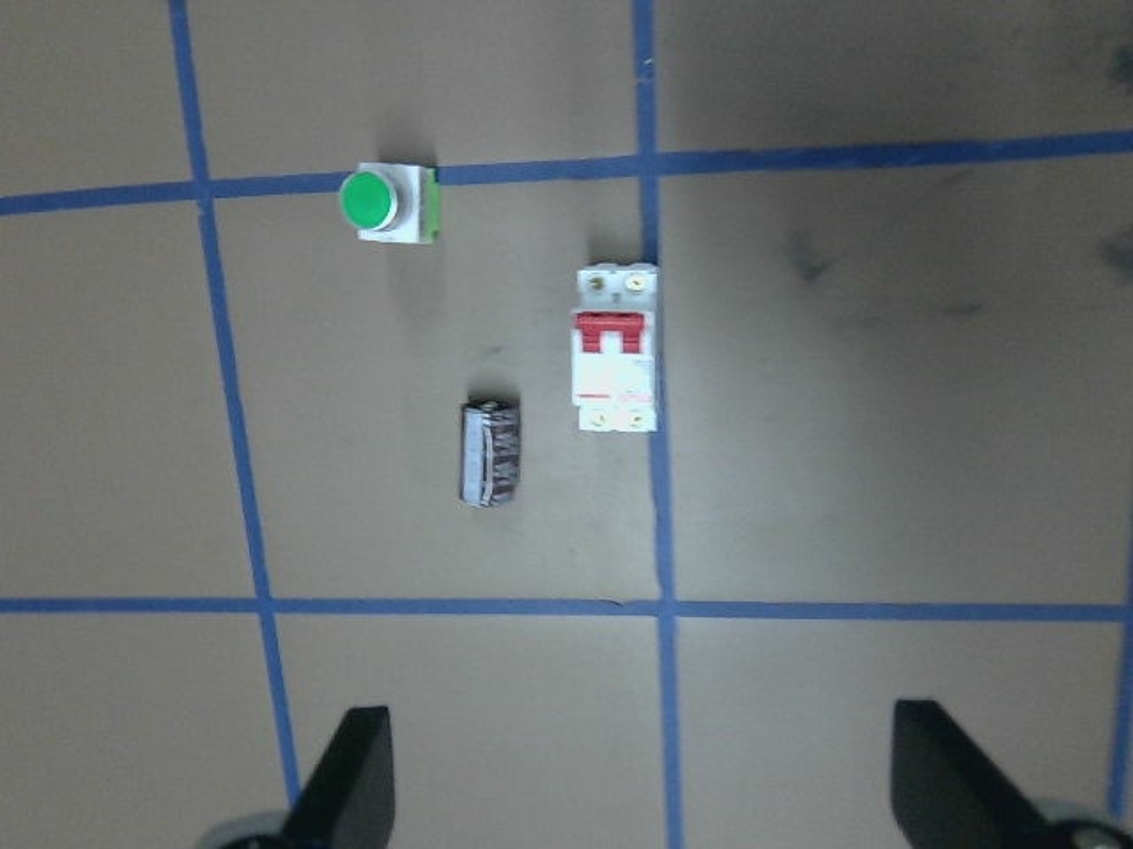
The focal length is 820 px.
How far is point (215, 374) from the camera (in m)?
0.458
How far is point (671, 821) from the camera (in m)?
0.486
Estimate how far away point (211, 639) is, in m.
0.498
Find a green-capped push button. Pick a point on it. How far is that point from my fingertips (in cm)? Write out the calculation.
Where the fingertips would meet: at (634, 721), depth ≈ 16.0 cm
Green-capped push button: at (367, 198), depth ≈ 36.2 cm
Ahead = object depth - fingertip depth = 36.2 - 16.0 = 20.2 cm
Right of the fingertips ≈ -10.3 cm
Down from the fingertips ≈ -15.8 cm
Straight-line distance = √(ahead² + right² + down²) = √(20.2² + (-10.3)² + (-15.8)²) = 27.6 cm
